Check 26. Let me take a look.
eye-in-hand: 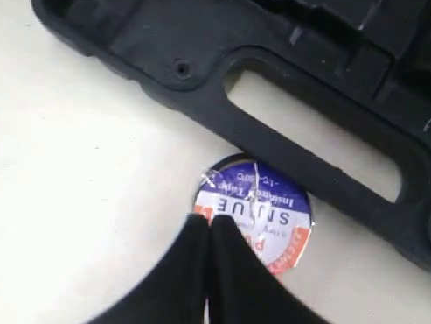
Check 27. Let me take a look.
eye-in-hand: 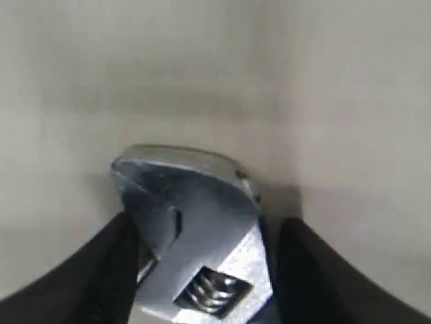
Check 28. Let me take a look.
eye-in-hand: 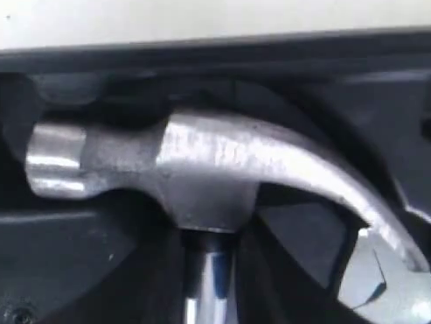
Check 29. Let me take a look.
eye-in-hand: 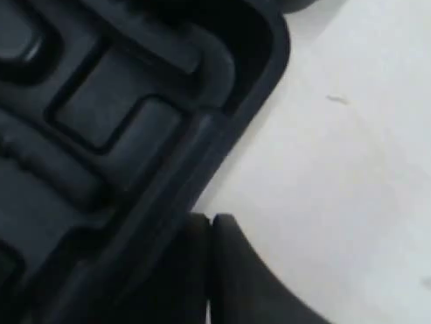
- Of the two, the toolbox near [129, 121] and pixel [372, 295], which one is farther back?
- Pixel [372, 295].
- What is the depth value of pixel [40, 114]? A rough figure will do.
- 4 inches.
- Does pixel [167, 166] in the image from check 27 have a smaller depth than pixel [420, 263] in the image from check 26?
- Yes.
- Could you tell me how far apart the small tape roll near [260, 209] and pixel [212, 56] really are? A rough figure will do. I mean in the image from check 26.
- 3 inches.
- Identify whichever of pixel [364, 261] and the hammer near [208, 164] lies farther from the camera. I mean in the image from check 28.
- Pixel [364, 261].
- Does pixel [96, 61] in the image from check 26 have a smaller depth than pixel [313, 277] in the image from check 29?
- No.
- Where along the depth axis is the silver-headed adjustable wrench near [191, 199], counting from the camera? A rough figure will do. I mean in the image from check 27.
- 4 inches.
